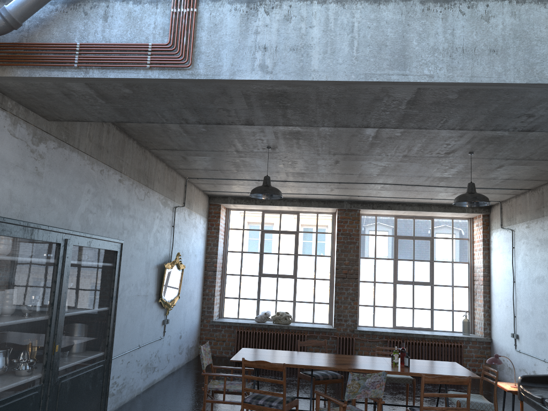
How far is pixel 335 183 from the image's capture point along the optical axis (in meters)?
9.62

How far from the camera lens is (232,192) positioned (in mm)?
11351

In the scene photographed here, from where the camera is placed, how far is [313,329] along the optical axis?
11.2 m

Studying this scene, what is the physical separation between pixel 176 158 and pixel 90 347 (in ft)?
13.5

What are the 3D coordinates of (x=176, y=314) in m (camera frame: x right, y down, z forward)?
(-1.95, 2.19, 9.54)

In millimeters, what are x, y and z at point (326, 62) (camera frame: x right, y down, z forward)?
(385, -1052, 3499)

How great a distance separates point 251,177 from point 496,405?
18.6 feet

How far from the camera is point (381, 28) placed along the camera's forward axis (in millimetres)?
3501

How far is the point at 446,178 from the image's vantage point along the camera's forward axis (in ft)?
28.2

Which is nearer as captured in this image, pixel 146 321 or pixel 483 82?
pixel 483 82

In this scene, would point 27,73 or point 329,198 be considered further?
point 329,198

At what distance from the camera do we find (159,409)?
22.5ft

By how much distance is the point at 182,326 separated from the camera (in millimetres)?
9962

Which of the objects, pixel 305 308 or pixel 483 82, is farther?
pixel 305 308

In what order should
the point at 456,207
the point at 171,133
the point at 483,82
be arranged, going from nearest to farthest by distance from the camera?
1. the point at 483,82
2. the point at 171,133
3. the point at 456,207

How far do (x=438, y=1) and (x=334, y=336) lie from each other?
8885mm

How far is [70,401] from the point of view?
14.2ft

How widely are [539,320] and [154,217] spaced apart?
7115 mm

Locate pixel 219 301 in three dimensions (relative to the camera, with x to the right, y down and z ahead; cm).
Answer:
(-141, 245, 1218)

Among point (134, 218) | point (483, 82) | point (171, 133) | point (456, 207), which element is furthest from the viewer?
point (456, 207)

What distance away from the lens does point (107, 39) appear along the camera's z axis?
3.68 metres

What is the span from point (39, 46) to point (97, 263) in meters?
2.11

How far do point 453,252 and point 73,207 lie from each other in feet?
31.5
